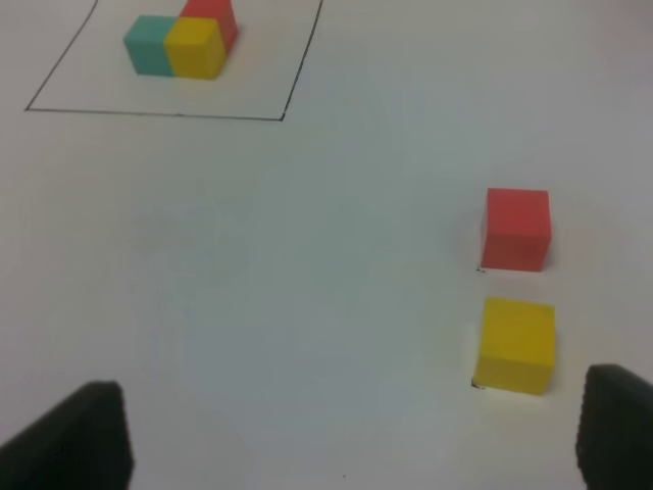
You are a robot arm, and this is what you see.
Relative to the end effector, the yellow cube at column 516, row 345 falls on the right.
The forward offset of the red cube at column 516, row 229 from the gripper's fingertips along the tool axis is 27.5 centimetres.
For alignment with the red cube at column 516, row 229, the direction of travel is right.
